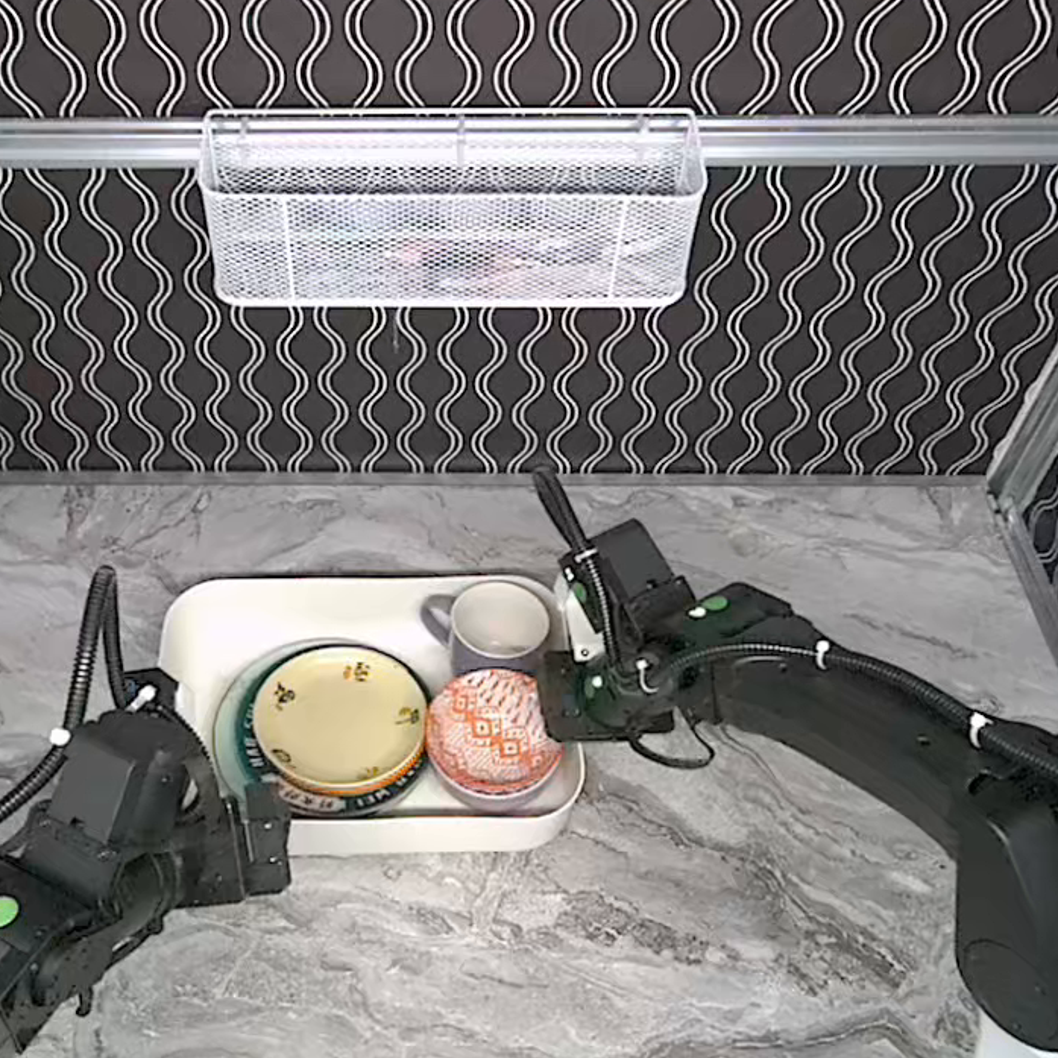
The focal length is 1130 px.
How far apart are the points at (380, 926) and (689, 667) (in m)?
0.389
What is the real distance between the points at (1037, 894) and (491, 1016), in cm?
47.4
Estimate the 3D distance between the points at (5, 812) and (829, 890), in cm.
67.0
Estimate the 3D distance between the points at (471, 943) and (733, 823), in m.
0.254
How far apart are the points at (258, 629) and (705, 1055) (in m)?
0.533
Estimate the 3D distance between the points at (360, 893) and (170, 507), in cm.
48.2
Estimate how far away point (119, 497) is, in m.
1.215
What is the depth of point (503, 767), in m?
0.966
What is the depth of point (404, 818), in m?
0.955
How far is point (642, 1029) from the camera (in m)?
0.867
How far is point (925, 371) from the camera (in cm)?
116.7
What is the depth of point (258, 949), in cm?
90.3
